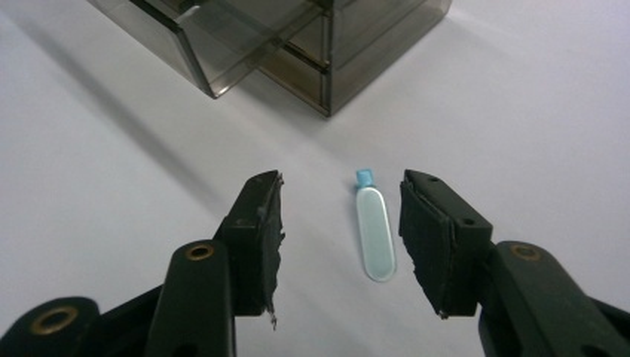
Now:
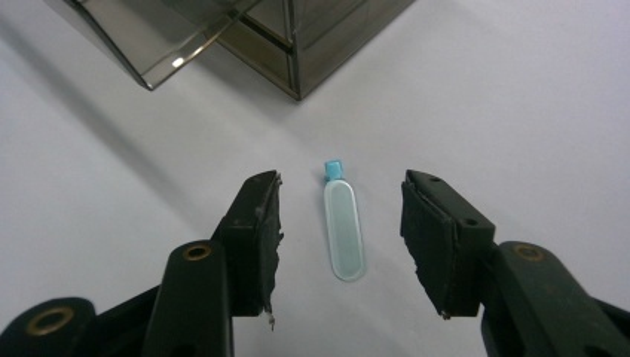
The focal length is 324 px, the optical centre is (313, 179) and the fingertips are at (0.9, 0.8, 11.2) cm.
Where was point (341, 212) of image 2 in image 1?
[372, 217]
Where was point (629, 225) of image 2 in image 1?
out of view
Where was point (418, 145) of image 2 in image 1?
[441, 156]
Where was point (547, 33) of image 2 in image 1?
[555, 58]
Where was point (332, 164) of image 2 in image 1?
[362, 173]
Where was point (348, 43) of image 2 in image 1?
[372, 67]
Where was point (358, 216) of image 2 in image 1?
[389, 220]
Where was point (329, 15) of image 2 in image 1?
[360, 39]
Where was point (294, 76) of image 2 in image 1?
[326, 94]
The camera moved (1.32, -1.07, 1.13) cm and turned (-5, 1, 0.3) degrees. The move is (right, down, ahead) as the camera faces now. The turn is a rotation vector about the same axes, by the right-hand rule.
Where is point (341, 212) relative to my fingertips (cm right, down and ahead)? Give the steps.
Match in image 1: (372, 217)
Lens distortion: small
With the camera's turn undone = (372, 217) rotated by (5, -1, -0.3) degrees = (366, 188)
Disparity in x = 366 − 341 = 25 px
Pixels from centre = 366 − 313 = 53 px
Depth = (focal length × move right − pixels from centre × move ahead) / disparity = (324 × 1.32 − 53 × 1.13) / 25 = (427.68 − 59.89) / 25 = 367.79 / 25 = 14.7 cm
Right of the camera = (x − centre x) × depth / focal length = (341 − 313) × 14.7 / 324 = 1.3 cm
Down from the camera = (y − centre y) × depth / focal length = (212 − 179) × 14.7 / 324 = 1.5 cm
From the fingertips = (right, down, depth) − fingertips = (1.3, 1.5, 14.7) − (0.9, 0.8, 11.2) = (0.4, 0.7, 3.5) cm
Is that point where the fingertips would close? no
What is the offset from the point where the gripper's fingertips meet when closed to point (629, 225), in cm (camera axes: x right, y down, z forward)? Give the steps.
Match in image 1: out of view, so can't triangulate
Depth ≈ 14.9 cm
Right of the camera ≈ 14.7 cm
Down from the camera ≈ 2.1 cm
From the fingertips = (right, down, depth) − fingertips = (14.7, 2.1, 14.9) − (0.9, 0.8, 11.2) = (13.8, 1.3, 3.7) cm
Is that point where the fingertips would close? no
